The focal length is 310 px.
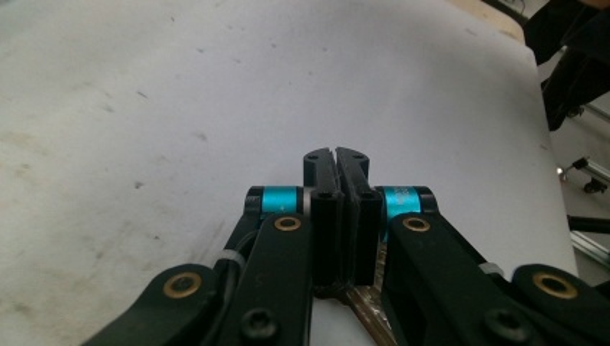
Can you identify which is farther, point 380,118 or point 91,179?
point 380,118

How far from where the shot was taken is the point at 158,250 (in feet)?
0.34

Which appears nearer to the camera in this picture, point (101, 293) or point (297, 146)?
point (101, 293)

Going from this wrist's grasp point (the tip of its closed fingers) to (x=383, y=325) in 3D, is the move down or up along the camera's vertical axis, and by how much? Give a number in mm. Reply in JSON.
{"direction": "down", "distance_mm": 39}

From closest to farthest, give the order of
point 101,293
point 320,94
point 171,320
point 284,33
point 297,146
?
point 171,320
point 101,293
point 297,146
point 320,94
point 284,33

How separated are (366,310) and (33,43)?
17.0 cm

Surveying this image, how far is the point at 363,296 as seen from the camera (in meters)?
0.10

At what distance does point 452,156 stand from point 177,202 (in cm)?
14.7

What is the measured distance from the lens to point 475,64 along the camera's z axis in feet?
0.82

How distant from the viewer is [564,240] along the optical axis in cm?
16.9

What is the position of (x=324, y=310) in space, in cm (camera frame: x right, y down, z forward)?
(0.6, 4.6, 10.4)

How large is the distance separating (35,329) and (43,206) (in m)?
0.04

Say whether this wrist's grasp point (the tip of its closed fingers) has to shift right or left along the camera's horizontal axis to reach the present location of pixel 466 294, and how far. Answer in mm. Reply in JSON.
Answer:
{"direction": "right", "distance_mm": 18}

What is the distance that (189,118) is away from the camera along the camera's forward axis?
0.14 metres

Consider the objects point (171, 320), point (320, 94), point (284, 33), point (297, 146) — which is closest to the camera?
point (171, 320)

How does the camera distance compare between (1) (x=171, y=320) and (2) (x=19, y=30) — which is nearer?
(1) (x=171, y=320)

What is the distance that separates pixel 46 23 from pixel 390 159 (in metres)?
0.17

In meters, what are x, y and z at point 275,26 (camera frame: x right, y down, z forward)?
(-0.018, -0.090, 0.193)

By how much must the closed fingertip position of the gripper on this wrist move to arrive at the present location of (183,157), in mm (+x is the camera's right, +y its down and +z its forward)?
(-58, -14, 11)

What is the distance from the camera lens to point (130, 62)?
0.14 metres

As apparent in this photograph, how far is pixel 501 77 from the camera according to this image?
9.90 inches

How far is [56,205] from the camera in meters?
0.10

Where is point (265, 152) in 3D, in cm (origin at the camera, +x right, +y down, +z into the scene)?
(-1.8, -0.9, 13.9)

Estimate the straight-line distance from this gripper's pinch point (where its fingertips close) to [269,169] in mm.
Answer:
34

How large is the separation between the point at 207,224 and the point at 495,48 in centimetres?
29.5

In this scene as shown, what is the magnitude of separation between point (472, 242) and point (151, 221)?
13.9 centimetres

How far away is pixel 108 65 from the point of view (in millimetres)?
138
